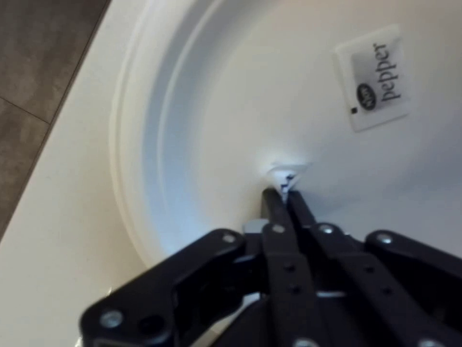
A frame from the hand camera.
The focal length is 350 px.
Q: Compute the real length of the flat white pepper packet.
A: around 1.5 inches
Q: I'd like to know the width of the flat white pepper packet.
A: around 1.0 inches
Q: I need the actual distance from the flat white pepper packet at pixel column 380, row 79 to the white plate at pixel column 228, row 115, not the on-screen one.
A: around 2.6 inches
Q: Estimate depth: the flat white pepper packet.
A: around 5.9 inches
